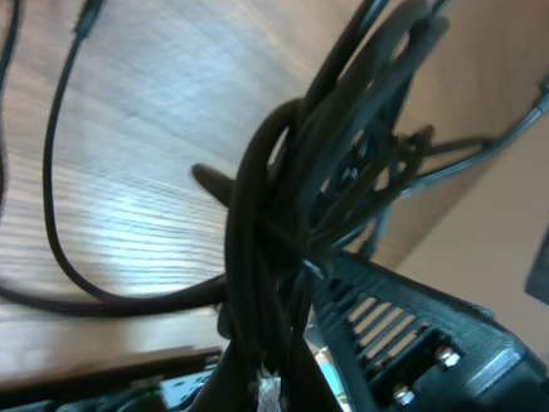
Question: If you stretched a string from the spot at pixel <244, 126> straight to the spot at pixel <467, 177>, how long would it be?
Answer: 549 millimetres

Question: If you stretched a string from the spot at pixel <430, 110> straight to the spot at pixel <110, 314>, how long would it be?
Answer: 402 millimetres

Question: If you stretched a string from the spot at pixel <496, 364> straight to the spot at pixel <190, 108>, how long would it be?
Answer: 221 millimetres

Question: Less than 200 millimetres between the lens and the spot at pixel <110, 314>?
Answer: no

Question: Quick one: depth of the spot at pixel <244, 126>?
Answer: 312 millimetres

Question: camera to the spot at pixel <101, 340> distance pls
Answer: 381 millimetres

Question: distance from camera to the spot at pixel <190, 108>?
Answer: 271 millimetres

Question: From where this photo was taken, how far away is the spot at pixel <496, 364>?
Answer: 139 millimetres

